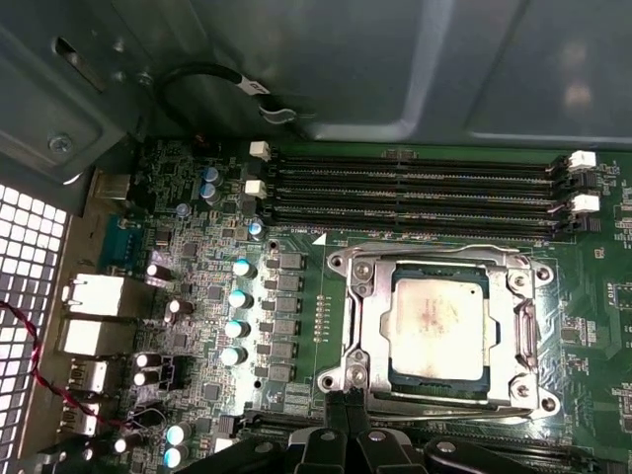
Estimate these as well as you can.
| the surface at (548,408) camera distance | 16 cm |
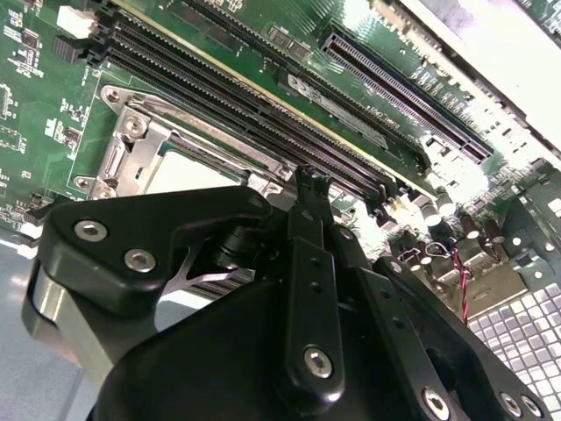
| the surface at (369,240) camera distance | 20 cm |
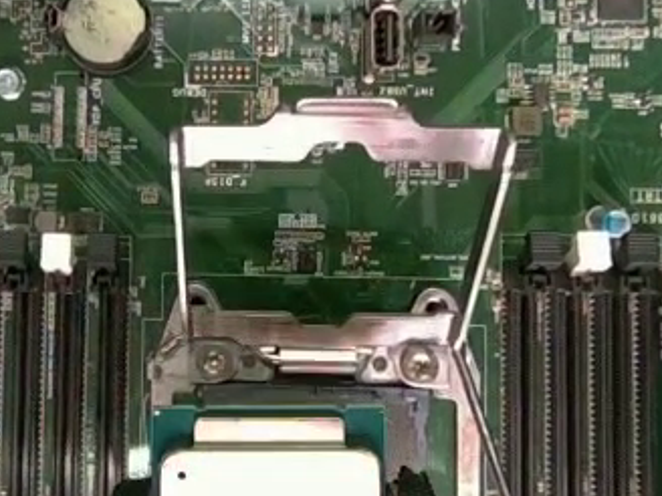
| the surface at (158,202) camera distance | 19 cm |
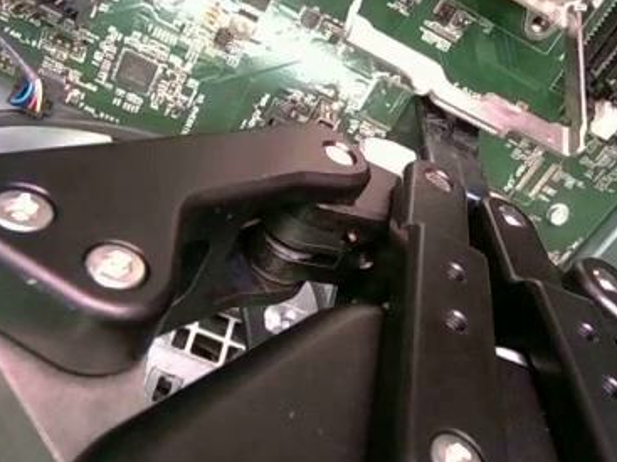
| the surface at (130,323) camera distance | 7 cm |
